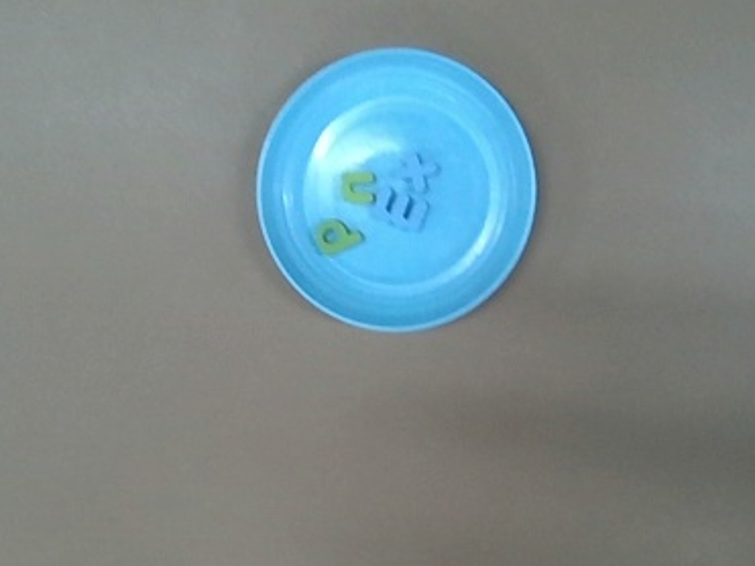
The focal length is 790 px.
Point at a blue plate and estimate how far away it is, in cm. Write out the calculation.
Position in the image: (397, 176)
Edges: (395, 49), (395, 330)
Size in the image = 330 - 49 = 281 px
Actual size: about 19.8 cm
Distance = focal length * actual size / size in the image = 790 * 19.8 / 281 = 55.7 cm
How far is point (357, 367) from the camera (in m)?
0.61
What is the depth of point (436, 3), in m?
0.56
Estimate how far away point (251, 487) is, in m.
0.64
